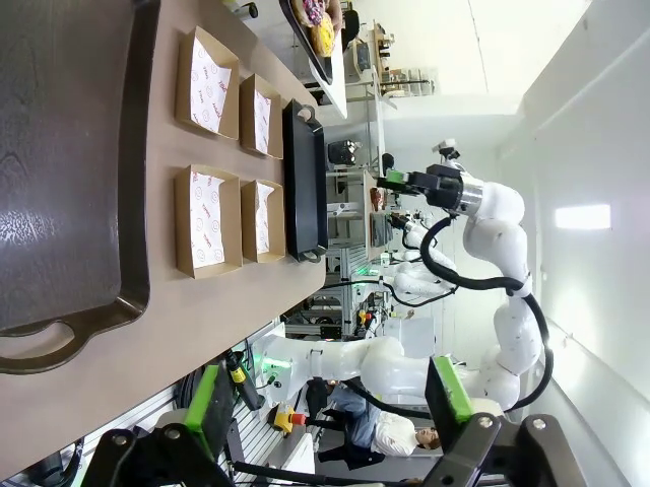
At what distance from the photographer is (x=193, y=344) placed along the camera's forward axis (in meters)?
0.47

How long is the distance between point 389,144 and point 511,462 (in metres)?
4.95

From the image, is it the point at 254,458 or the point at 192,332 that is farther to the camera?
the point at 254,458

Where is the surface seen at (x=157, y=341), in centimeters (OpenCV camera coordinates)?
(-19.8, 11.0, 39.6)

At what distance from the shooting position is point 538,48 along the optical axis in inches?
125.66

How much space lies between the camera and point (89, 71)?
0.924 ft

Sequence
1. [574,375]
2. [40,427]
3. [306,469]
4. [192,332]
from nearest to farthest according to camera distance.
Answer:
[40,427] < [192,332] < [306,469] < [574,375]

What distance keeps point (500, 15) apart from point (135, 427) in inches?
175.17

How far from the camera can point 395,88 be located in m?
4.42

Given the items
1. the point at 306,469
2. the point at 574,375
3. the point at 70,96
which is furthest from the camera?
the point at 574,375

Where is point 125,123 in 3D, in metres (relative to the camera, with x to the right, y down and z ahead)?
(-0.212, -0.134, 0.336)

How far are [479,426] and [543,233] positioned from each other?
13.237 ft

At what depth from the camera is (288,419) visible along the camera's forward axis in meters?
1.08

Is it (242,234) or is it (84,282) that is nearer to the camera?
(84,282)

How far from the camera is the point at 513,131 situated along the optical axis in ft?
13.37

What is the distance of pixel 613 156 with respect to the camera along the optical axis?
1964 millimetres

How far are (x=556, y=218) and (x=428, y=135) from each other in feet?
6.69

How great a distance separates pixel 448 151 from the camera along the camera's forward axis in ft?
2.45

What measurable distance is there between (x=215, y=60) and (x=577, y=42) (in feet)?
10.11

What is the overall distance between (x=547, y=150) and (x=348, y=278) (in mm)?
2526

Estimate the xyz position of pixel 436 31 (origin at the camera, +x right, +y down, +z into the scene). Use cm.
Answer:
(130.3, -254.2, 365.5)

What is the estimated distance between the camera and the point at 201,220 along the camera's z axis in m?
0.50

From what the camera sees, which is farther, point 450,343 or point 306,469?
point 450,343
